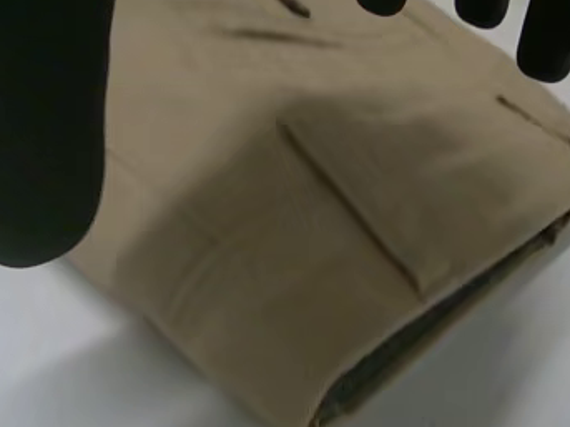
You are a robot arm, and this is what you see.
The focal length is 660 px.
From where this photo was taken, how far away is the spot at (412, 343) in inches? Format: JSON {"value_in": 11.4}
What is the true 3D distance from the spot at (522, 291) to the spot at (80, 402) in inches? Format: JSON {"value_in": 8.3}
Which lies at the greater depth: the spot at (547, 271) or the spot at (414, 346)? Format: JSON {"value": "spot at (547, 271)"}
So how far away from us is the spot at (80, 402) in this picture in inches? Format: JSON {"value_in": 10.1}
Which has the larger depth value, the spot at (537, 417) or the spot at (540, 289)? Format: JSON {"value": "spot at (540, 289)"}
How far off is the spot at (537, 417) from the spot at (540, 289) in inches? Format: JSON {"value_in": 3.0}
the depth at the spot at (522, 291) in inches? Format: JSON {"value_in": 12.8}
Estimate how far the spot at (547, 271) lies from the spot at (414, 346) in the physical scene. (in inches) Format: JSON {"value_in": 4.0}
